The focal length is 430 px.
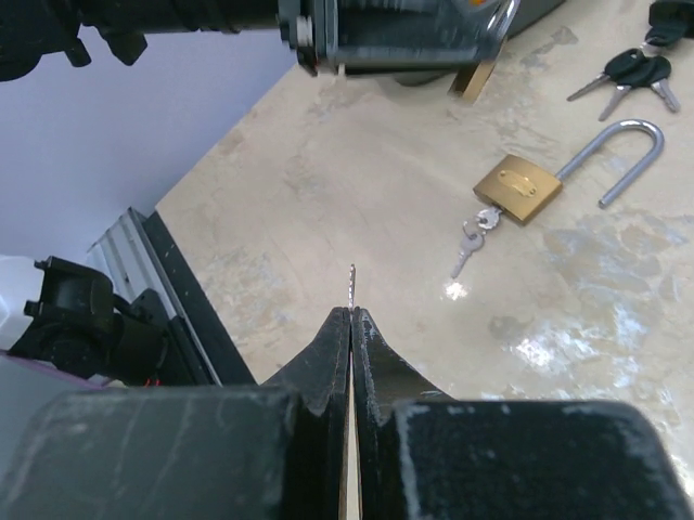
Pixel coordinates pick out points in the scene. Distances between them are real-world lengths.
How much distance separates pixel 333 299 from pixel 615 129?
0.279m

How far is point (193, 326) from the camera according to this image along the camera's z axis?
0.478 meters

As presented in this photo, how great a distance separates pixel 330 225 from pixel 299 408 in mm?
415

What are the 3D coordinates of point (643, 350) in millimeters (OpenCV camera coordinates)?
(184, 54, 269)

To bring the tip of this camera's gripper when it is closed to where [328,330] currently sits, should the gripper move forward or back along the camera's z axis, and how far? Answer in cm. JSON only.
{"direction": "back", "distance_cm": 3.2}

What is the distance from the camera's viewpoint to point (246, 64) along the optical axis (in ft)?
2.085

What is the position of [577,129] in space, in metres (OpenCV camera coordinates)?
(0.192, -0.119, 0.366)

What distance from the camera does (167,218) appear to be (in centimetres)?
60.8

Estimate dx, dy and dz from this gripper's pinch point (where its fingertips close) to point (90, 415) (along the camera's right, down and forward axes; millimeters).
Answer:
(-19, -6, -117)

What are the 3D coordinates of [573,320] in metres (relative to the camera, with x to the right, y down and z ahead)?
(0.152, 0.038, 0.297)

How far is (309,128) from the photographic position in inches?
21.57

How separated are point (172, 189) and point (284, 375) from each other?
0.625m

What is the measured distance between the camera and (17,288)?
0.333 metres

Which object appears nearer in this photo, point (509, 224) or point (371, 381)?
point (371, 381)

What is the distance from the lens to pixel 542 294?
0.315 m

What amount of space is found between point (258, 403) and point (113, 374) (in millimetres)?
445

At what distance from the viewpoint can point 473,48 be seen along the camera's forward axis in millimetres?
196

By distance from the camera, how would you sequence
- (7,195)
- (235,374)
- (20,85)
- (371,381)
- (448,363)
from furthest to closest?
(7,195), (20,85), (235,374), (448,363), (371,381)

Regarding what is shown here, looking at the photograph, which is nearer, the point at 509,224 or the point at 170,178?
the point at 509,224

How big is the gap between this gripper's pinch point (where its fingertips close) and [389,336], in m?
0.214

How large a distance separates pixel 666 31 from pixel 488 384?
0.324 meters

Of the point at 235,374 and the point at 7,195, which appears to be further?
the point at 7,195

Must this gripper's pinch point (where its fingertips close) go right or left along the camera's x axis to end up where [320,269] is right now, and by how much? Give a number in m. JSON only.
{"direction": "left", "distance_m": 0.034}

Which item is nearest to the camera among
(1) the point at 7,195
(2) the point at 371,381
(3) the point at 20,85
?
(2) the point at 371,381

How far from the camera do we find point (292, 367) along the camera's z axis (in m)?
0.092

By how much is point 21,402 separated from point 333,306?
0.454m

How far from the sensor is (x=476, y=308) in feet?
1.095
